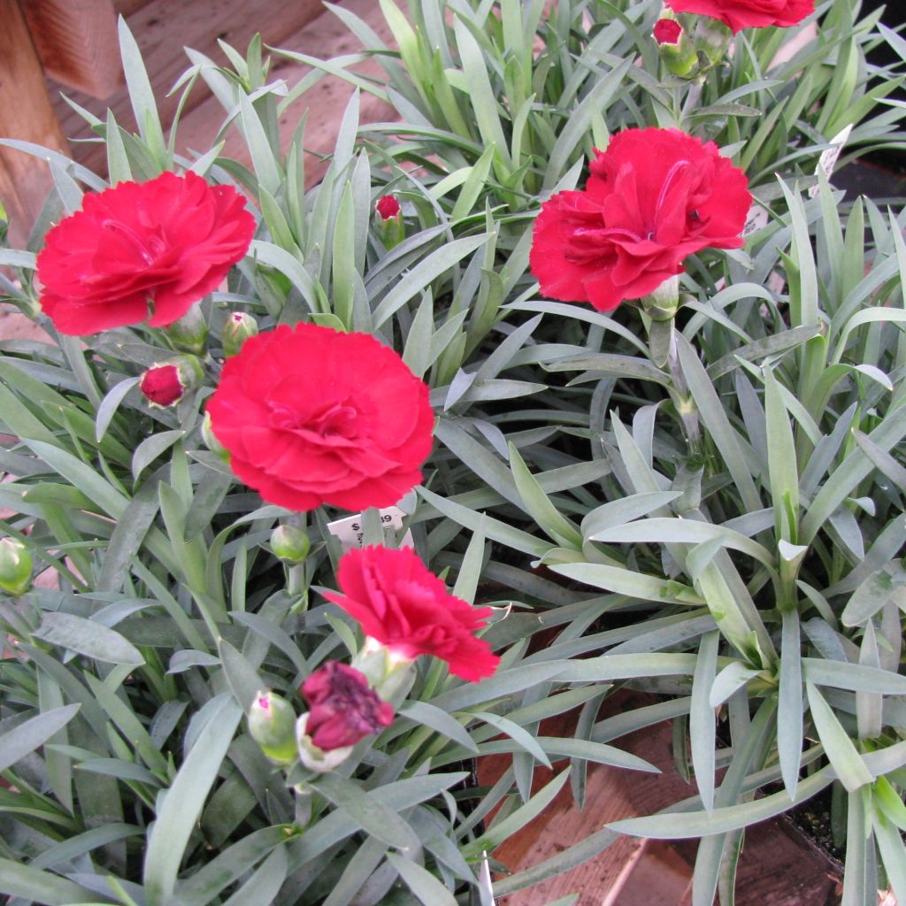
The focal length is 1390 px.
Please, the length of the green flower bud at pixel x=273, y=726, in centimeters? Answer in a sentence.
=> At full length, the green flower bud at pixel x=273, y=726 measures close to 1.5 centimeters.
The white plant tag at pixel x=357, y=533 vs the red flower bloom at pixel x=322, y=419, which is nearer the lens? Answer in a sentence.
=> Comparing the white plant tag at pixel x=357, y=533 and the red flower bloom at pixel x=322, y=419, the smaller distance from the camera belongs to the red flower bloom.
As seen in the photo, which lies farther from the camera: the green flower bud at pixel x=273, y=726 or the narrow grass-like leaf at pixel x=720, y=815? Answer in a sentence.
=> Of the green flower bud at pixel x=273, y=726 and the narrow grass-like leaf at pixel x=720, y=815, the more distant from the viewpoint is the narrow grass-like leaf.
From this photo, how wide is the red flower bloom at pixel x=322, y=419, in centimeters? Answer in a sentence.
=> The real width of the red flower bloom at pixel x=322, y=419 is roughly 4.7 centimeters.
Compute the depth of the pink flower bud at pixel x=342, y=707 in camera coordinates. In centimeters, please. Answer in a sentence.
=> The pink flower bud at pixel x=342, y=707 appears at a camera distance of 26.8 centimeters.
In the real world, how wide is the green flower bud at pixel x=273, y=726, in centimeters? Answer in a sentence.
=> Measured across, the green flower bud at pixel x=273, y=726 comes to 0.9 centimeters.
I'm curious how wide the narrow grass-like leaf at pixel x=720, y=815 is. In centimeters, please. Answer in a sentence.
=> From the image, the width of the narrow grass-like leaf at pixel x=720, y=815 is estimated at 0.6 centimeters.
